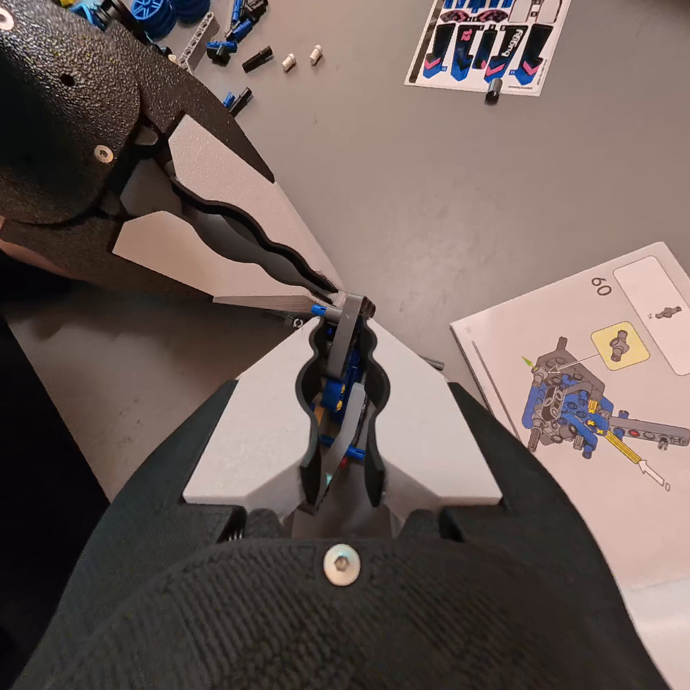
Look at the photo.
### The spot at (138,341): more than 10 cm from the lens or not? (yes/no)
yes

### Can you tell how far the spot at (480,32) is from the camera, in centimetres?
19 cm

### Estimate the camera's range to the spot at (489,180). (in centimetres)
18 cm

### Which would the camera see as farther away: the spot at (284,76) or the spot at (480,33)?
the spot at (284,76)

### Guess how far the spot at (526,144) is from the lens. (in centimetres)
18 cm

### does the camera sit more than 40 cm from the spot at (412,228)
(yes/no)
no

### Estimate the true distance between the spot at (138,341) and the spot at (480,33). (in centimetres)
29 cm

